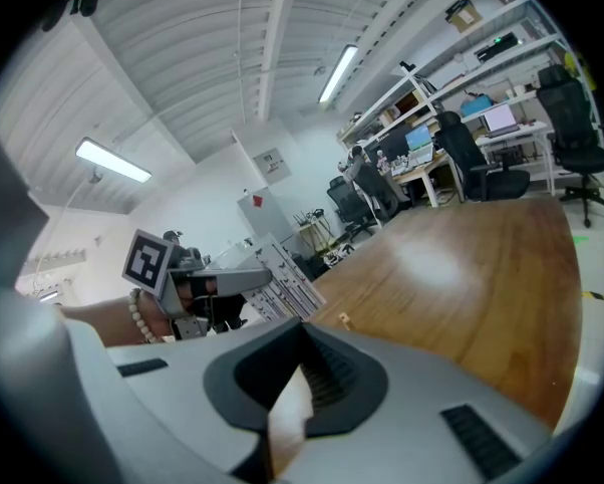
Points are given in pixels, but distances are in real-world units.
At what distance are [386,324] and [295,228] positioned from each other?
237.2 cm

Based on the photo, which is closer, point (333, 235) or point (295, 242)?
point (295, 242)

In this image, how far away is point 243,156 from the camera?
2451mm

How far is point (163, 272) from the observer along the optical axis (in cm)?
13.4

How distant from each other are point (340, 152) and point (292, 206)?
5.503ft

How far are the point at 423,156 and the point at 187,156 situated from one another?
10.899ft

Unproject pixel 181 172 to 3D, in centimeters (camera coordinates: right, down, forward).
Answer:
(-219.7, -127.0, 217.2)

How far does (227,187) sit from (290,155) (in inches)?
49.86

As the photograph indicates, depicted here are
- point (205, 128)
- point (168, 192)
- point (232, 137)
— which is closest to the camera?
point (205, 128)

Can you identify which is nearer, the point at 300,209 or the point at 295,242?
the point at 295,242

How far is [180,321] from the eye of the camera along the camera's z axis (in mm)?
151

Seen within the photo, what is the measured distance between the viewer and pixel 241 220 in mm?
2477

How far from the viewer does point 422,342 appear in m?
0.16

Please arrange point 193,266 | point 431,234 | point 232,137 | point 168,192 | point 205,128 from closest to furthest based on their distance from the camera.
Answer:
1. point 193,266
2. point 431,234
3. point 205,128
4. point 168,192
5. point 232,137

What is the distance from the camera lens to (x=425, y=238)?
0.36m

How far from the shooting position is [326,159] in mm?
2798

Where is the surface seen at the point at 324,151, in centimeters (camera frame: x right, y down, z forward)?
(46.4, -184.7, 279.9)

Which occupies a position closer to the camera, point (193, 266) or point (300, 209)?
point (193, 266)

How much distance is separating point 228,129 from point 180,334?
10.465ft

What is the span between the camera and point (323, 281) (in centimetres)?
48.3

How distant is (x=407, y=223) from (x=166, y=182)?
3444 mm

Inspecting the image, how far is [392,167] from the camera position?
6.391 feet

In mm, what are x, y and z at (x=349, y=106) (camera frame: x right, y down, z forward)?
(1103, -3081, 2704)
